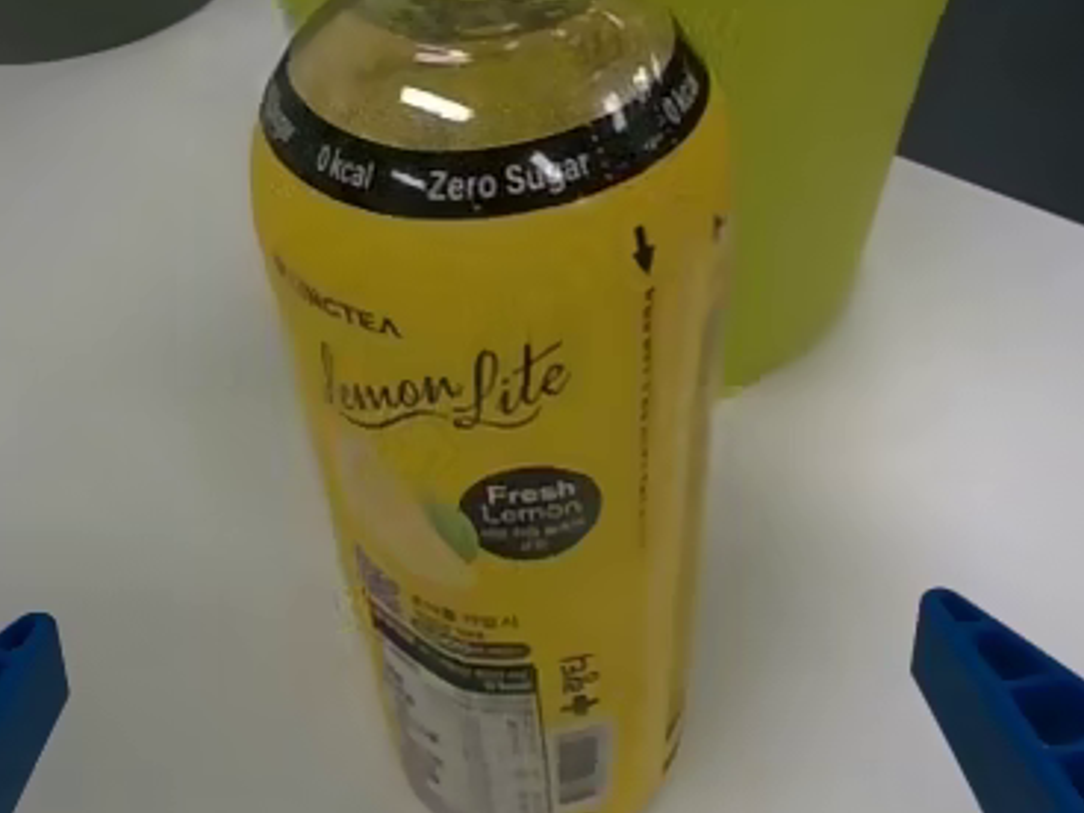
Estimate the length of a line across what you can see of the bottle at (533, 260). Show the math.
Physical size ~ 5.6 cm
Edges: (266, 260), (723, 260)
Apparent size = 723 - 266 = 457 px
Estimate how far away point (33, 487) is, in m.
0.31
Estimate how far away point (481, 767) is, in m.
0.20
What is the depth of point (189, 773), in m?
0.25
